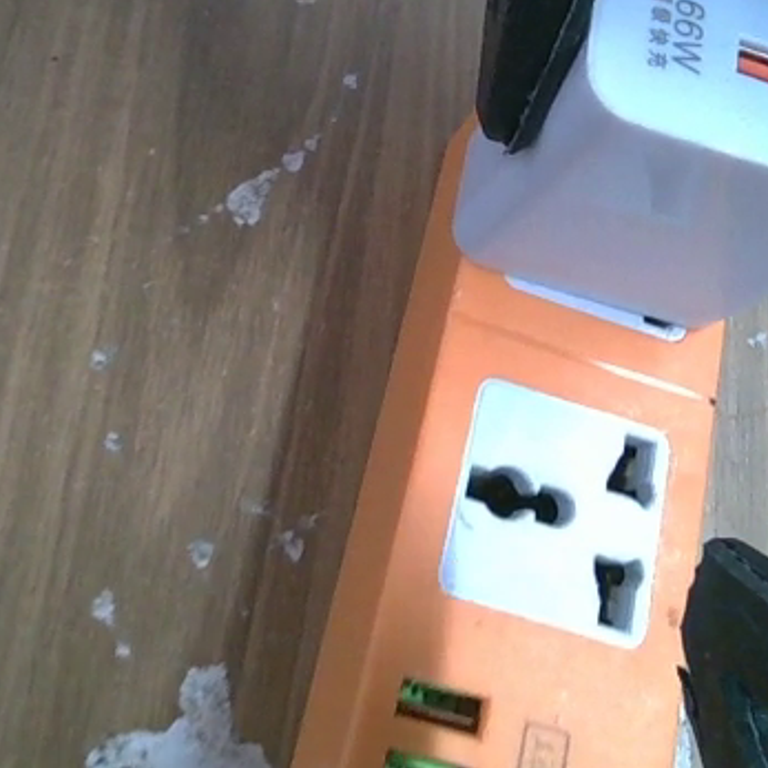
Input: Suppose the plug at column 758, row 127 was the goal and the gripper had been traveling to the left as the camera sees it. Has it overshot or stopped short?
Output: overshot
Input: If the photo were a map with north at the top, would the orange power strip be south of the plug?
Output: yes
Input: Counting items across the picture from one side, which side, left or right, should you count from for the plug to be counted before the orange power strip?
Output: right
